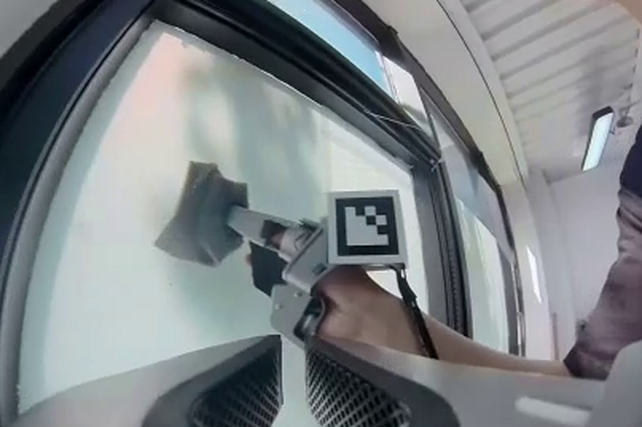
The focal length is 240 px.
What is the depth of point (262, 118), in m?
0.407
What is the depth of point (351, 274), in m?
0.214
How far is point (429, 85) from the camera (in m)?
1.322
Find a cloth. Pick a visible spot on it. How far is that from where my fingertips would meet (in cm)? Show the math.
Where the fingertips would meet: pixel (304, 327), depth ≈ 11.0 cm
Cloth: pixel (198, 220), depth ≈ 25.4 cm
Ahead = object depth - fingertip depth = 25.4 - 11.0 = 14.4 cm
Right of the fingertips ≈ -10.6 cm
Down from the fingertips ≈ -5.0 cm
Straight-line distance = sqrt(ahead^2 + right^2 + down^2) = sqrt(14.4^2 + (-10.6)^2 + (-5.0)^2) = 18.6 cm
